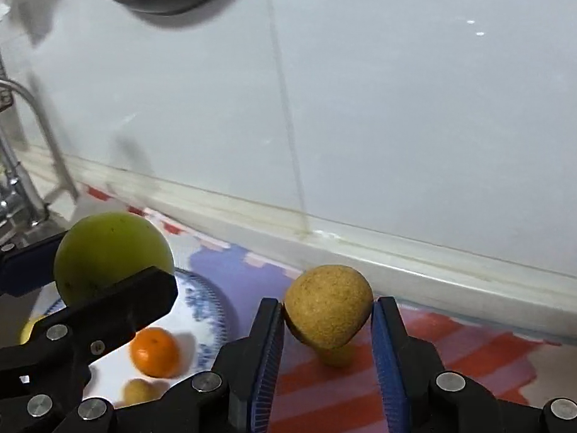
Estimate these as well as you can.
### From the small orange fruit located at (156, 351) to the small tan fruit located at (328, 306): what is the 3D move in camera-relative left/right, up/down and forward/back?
0.127 m to the right, 0.079 m up, 0.141 m back

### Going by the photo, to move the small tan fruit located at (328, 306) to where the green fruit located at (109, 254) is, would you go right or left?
left

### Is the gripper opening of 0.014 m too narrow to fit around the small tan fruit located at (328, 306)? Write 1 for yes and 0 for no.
1

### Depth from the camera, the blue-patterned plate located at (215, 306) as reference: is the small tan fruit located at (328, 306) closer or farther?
closer

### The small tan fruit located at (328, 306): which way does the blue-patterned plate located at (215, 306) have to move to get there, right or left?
right

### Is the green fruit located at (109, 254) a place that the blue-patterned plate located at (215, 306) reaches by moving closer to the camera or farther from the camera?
closer

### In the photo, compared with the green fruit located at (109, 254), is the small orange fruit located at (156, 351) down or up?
down

